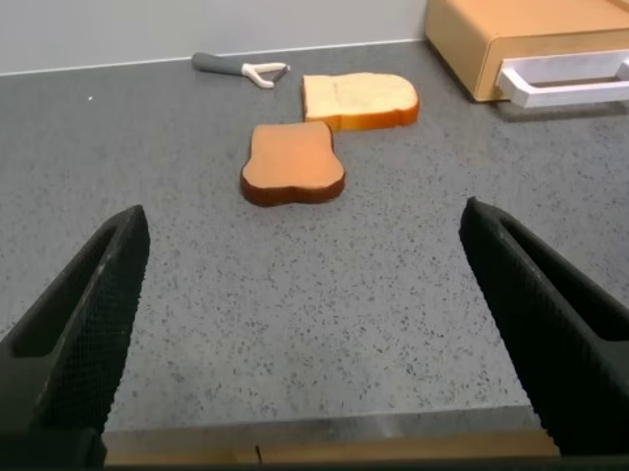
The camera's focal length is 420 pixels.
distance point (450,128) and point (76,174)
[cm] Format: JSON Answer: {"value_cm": 41.1}
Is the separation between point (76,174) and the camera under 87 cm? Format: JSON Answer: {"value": true}
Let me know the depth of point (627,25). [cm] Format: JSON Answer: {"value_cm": 48.1}
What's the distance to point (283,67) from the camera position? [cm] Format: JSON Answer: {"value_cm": 58.9}
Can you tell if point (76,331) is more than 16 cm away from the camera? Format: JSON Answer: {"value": false}
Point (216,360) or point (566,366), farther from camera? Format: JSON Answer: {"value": "point (216,360)"}
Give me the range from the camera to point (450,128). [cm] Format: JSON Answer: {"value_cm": 48.6}
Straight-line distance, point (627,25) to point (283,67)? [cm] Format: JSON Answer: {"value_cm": 38.9}
